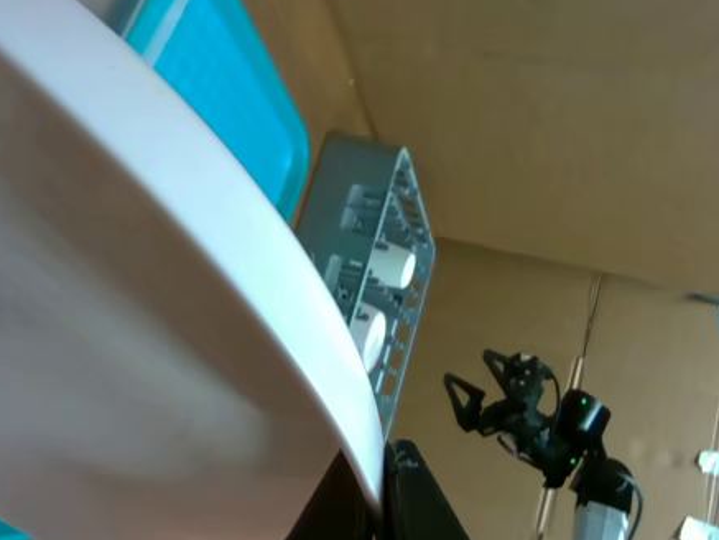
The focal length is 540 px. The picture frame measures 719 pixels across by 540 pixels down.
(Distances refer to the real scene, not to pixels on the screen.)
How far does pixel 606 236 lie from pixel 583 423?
412 mm

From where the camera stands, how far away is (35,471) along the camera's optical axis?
0.150 metres

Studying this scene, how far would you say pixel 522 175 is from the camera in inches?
34.47

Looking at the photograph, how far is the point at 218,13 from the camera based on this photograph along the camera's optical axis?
1.398 ft

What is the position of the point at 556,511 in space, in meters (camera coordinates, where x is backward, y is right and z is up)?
(-1.118, 0.423, -0.515)

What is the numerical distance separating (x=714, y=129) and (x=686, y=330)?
2.243 ft

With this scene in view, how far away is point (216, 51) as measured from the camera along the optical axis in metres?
0.438

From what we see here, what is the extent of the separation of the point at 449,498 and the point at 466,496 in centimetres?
3.6

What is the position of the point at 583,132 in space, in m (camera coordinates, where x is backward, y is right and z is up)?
(-0.711, 0.304, 0.186)

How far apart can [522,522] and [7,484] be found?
3.875ft

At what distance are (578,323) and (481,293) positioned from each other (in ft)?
0.756

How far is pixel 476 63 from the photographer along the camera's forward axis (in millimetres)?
644

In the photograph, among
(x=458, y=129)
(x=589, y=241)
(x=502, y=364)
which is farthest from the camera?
(x=589, y=241)

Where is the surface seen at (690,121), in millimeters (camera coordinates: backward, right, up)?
(-626, 400, 180)

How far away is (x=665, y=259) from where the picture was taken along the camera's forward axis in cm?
102.4

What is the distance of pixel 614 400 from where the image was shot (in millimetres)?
1153

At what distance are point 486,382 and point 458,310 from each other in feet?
0.591

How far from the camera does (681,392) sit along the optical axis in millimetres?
1130

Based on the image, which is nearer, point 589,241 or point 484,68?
point 484,68

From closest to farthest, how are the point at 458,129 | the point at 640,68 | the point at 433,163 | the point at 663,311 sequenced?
the point at 640,68 → the point at 458,129 → the point at 433,163 → the point at 663,311

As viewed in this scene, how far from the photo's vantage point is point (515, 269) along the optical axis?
126.7cm

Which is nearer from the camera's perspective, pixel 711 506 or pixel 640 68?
pixel 640 68

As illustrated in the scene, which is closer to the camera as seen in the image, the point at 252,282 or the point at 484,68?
the point at 252,282
